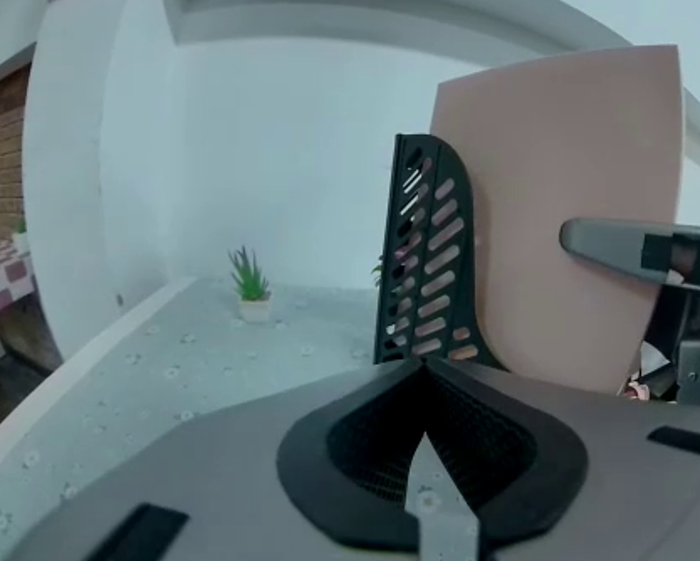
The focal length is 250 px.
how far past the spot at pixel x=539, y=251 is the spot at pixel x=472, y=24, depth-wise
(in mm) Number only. 223
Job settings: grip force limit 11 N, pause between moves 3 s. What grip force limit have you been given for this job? The grip force limit is 11 N.
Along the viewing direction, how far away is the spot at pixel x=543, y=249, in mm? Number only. 144
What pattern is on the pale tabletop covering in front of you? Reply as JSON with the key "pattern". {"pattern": "small flowers"}
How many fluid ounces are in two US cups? 16 fluid ounces
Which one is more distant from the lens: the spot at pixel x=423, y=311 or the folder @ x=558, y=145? spot at pixel x=423, y=311
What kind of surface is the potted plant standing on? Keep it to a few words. A pale, flower-patterned tabletop
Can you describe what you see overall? A small green potted plant stands on a pale surface against a white wall. To the right of it are a black upright piece with rows of slanted slots and a large pinkish-beige panel. Grey and black parts, probably of the gripper, fill the bottom of the view, and a bit of brick wall and a checked cloth show at the far left.
